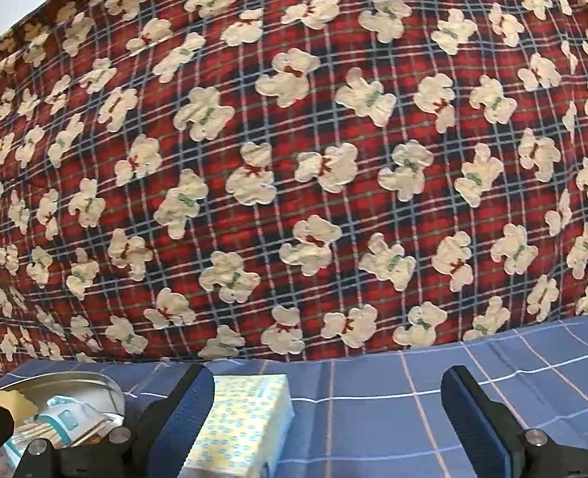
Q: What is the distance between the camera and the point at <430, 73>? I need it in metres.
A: 0.36 metres
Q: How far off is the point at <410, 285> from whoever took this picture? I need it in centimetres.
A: 40 centimetres
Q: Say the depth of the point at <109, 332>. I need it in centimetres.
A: 44 centimetres
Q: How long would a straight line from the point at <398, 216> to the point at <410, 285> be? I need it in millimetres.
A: 91 millimetres
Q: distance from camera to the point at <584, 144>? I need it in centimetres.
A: 34 centimetres
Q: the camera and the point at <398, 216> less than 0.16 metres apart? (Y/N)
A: N
